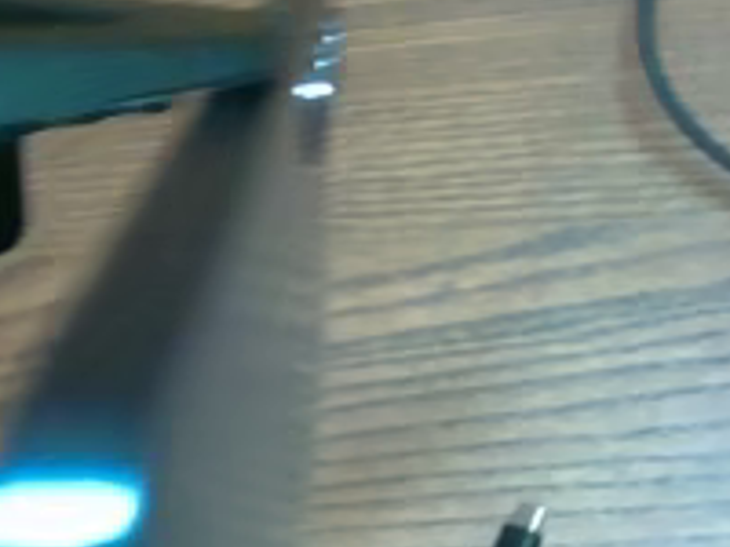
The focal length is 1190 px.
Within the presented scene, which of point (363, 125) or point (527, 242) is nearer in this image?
point (527, 242)

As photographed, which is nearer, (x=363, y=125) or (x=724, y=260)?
(x=724, y=260)

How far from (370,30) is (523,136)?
69 millimetres

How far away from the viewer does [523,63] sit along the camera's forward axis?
0.41 meters

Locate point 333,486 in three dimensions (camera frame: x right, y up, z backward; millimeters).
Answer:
(-10, -64, -358)

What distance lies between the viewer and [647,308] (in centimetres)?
36.6

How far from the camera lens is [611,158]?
38.8cm

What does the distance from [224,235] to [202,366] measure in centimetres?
1.4

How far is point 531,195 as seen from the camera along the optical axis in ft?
1.27

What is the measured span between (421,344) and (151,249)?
297 millimetres

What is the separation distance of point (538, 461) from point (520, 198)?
0.09 metres

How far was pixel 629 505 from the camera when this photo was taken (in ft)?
1.13

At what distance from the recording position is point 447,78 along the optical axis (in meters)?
0.41

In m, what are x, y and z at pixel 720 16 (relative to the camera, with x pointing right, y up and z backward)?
(0.111, 0.082, -0.403)

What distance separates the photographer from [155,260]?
0.250 feet

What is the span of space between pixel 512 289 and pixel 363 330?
47 millimetres

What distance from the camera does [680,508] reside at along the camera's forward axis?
0.34 m

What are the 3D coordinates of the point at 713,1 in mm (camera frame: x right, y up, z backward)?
(109, 87, -405)

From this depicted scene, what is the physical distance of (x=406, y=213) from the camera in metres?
0.39
